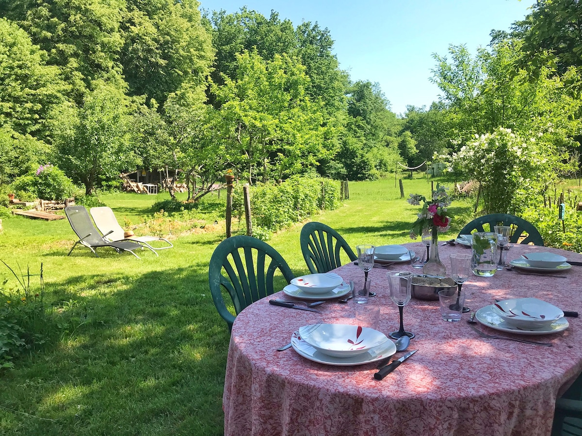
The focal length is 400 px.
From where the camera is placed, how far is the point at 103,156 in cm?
1457

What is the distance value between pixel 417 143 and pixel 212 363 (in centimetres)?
4873

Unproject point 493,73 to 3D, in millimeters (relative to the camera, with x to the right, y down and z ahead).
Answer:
(4429, -3156, 8758)

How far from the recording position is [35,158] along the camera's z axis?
16.0 metres

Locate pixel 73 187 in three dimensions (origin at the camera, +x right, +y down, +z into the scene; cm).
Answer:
(-793, -112, 1460)

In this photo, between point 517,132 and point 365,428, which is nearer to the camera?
point 365,428

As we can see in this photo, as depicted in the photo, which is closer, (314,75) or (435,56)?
(435,56)

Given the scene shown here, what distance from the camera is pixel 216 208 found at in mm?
13164

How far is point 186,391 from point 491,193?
5793mm

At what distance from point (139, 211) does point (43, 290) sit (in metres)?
9.44

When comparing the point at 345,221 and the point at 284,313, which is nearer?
the point at 284,313

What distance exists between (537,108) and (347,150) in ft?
72.7

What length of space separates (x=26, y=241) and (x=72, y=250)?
207 centimetres

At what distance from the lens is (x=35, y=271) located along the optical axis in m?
5.77

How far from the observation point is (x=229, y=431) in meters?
1.46

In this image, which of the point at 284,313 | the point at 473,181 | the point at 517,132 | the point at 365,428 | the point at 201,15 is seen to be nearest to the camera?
the point at 365,428

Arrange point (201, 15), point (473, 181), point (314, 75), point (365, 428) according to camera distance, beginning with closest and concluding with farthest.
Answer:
1. point (365, 428)
2. point (473, 181)
3. point (314, 75)
4. point (201, 15)

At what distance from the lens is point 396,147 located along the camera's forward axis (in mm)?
43844

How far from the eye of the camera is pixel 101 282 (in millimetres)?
5285

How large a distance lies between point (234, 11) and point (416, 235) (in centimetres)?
3093

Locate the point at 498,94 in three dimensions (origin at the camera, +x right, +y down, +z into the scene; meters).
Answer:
(4.28, -2.56, 8.27)

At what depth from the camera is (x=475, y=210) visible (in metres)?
8.46

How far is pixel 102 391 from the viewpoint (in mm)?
2729
